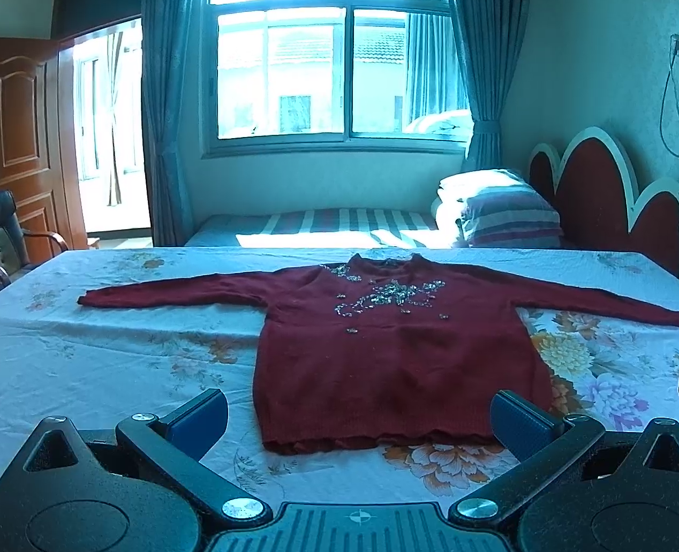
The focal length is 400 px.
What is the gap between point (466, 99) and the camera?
223.6cm

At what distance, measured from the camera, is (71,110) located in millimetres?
2329

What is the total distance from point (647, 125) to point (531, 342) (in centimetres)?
146.9

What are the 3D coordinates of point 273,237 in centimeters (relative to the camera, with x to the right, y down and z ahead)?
(-32.7, -19.1, 197.1)

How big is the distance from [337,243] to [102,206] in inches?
116.60

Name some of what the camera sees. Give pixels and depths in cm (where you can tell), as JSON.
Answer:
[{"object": "bed", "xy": [317, 227], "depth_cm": 212.6}, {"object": "white floral tablecloth", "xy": [66, 355], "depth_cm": 48.3}, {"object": "red headboard", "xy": [611, 199], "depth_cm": 148.2}, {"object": "dark red sweater", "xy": [391, 355]}, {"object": "striped pillow", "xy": [504, 216], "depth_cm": 172.1}]

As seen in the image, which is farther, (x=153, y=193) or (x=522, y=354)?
(x=153, y=193)

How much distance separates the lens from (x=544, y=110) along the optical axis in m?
2.083

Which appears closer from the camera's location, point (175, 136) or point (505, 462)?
point (505, 462)

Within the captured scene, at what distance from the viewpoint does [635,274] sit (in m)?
0.730

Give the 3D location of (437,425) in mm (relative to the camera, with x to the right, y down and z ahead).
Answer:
(90, 139, 348)

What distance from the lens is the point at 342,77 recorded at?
2.306m

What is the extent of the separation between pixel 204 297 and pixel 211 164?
1958 mm

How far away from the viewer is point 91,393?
411mm

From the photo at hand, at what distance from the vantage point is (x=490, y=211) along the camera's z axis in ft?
5.690

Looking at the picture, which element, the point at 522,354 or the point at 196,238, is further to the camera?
the point at 196,238

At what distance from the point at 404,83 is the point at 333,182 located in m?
0.797

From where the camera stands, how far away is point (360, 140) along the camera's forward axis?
93.66 inches
